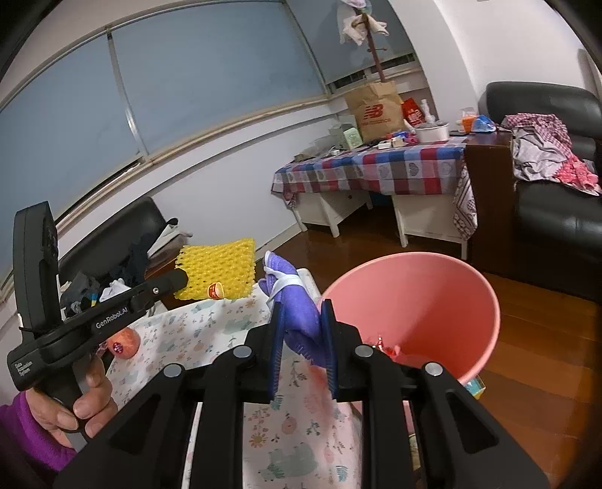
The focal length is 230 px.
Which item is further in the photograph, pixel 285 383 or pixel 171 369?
pixel 285 383

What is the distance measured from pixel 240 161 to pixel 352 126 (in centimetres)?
78.3

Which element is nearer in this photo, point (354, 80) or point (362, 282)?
point (362, 282)

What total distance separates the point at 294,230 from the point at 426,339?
1560mm

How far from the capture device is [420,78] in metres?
1.07

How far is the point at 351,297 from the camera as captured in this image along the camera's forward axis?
0.32m

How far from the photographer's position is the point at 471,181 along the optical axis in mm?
633

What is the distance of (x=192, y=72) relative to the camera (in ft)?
3.62

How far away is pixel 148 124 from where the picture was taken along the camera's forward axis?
105.0 cm

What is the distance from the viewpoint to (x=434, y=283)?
0.30 meters

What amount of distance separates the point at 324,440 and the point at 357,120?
1490 mm

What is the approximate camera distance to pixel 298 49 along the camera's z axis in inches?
58.89

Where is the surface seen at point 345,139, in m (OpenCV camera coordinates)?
(0.266, -0.662, 1.294)

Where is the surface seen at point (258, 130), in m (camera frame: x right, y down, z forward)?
(-0.306, -0.827, 1.470)

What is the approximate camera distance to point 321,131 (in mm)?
1829

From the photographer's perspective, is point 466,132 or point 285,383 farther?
point 466,132

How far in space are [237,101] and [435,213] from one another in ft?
4.71

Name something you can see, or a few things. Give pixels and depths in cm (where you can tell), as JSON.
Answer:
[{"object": "yellow net", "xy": [218, 271]}, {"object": "pink bucket", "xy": [433, 293], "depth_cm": 30.6}]
